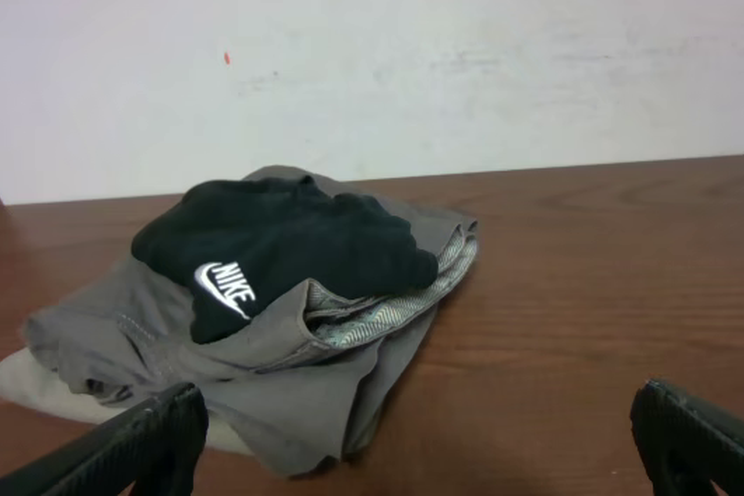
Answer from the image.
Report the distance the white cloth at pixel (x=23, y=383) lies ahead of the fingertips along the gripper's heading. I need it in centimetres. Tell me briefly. 15.8 cm.
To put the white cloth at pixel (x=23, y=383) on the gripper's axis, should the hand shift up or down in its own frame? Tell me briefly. Move the gripper down.
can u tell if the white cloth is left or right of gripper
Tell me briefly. Left, that's it.
